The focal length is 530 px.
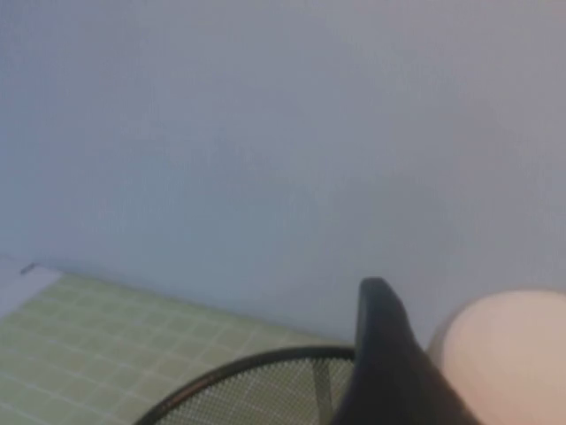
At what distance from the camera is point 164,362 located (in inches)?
30.09

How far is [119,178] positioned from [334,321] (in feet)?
1.22

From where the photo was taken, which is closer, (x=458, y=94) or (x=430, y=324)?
(x=458, y=94)

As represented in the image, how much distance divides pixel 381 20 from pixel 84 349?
0.63 metres

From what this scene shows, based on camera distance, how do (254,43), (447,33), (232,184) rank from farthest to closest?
1. (232,184)
2. (254,43)
3. (447,33)

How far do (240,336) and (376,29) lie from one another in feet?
1.56

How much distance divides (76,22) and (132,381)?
0.47m

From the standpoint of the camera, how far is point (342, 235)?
649 mm

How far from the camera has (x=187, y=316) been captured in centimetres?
85.7

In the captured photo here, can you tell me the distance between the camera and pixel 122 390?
0.72 metres

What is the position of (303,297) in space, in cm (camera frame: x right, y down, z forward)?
(3.1, 10.0, 73.5)

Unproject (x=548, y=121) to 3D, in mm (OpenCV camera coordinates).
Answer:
(236, -90, 477)

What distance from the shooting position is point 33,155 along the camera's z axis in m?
0.86

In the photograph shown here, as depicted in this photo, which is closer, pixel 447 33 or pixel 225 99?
pixel 447 33

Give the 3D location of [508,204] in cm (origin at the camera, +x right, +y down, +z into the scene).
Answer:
(22.4, -1.9, 53.3)

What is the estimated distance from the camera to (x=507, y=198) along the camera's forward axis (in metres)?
0.53

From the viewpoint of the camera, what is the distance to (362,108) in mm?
554

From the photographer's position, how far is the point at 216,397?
0.33 meters

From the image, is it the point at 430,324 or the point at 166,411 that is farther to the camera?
the point at 430,324

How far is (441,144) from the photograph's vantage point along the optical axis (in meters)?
0.53

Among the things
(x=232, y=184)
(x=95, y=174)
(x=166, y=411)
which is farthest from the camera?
(x=95, y=174)

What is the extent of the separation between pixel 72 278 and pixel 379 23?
75.6 cm

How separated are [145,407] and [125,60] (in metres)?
0.44
